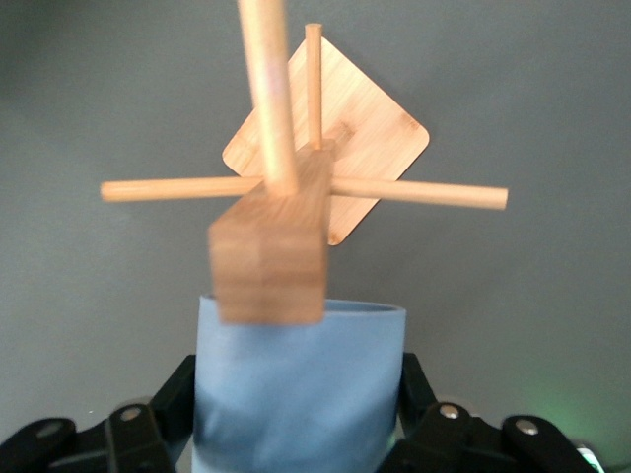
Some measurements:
Query: need distance the cup located at (300, 378) to the spot at (187, 266)
Answer in cm.
Result: 38 cm
Query: Tell me the distance between the spot at (332, 394) and the spot at (416, 331). Answer in cm.
Result: 38 cm
Query: Need to know if the spot at (558, 350) is further from the camera than the spot at (149, 458).
Result: yes
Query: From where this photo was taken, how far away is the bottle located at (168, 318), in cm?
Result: bottle not visible
